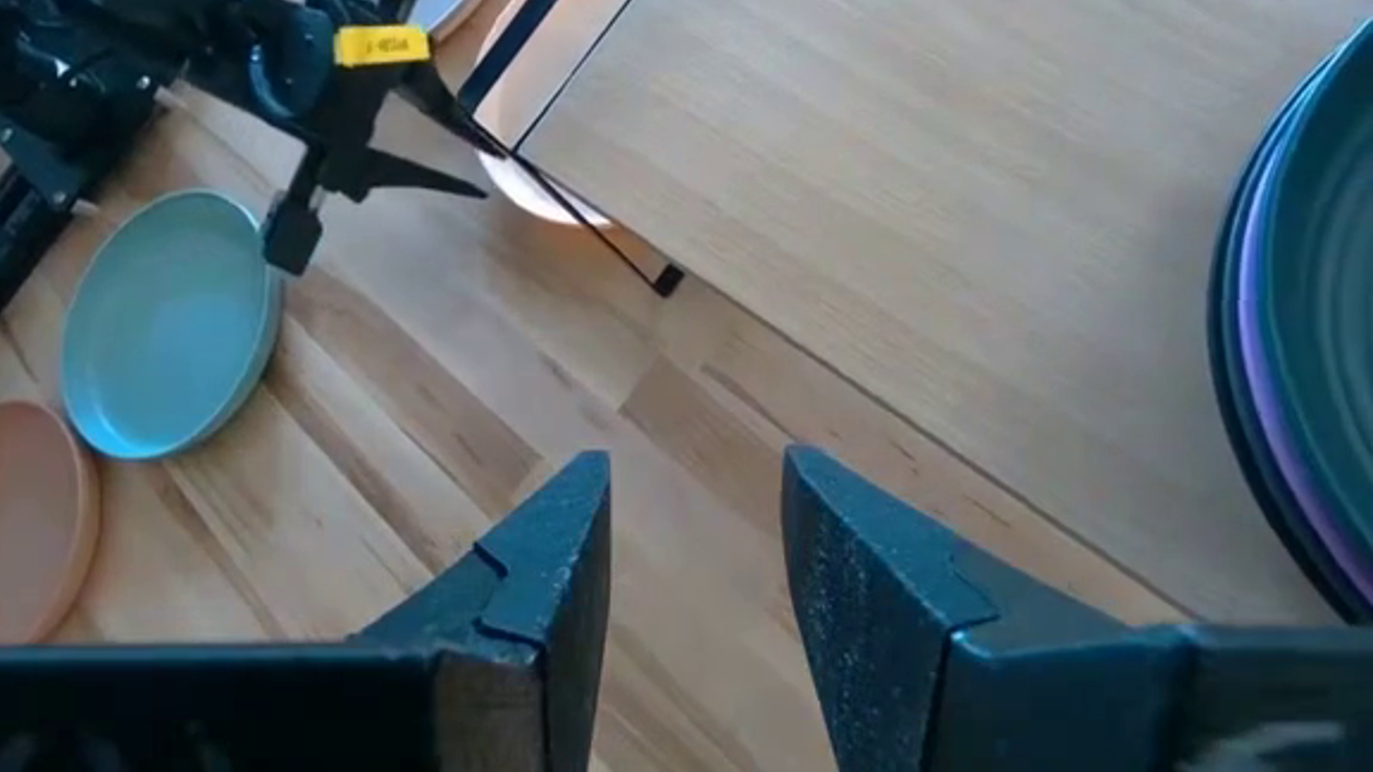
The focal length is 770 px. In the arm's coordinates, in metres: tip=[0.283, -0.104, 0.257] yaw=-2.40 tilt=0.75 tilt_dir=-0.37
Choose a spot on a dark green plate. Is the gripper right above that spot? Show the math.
Dark green plate: at (1316, 239)
Spot straight below the gripper: (825, 534)
Error right in the image ~ 0.110 m
Error up in the image ~ 0.055 m
Image right, in the arm's axes = (cos(yaw), sin(yaw)) = (cos(-2.40), sin(-2.40)) = (-0.737, -0.675)
Image up, in the arm's axes = (-sin(yaw), cos(yaw)) = (0.675, -0.737)
Move = error right * image right + error up * image up = 0.110 * (-0.737, -0.675) + 0.055 * (0.675, -0.737) = (-0.044, -0.115) m
New position = tip + move = (0.283, -0.104) + (-0.044, -0.115) = (0.239, -0.219) m
Length of the move = sqrt((-0.044)**2 + (-0.115)**2) = 0.123 m
Lined up (within 0.02 m)? 0.123 >= 0.02, so no
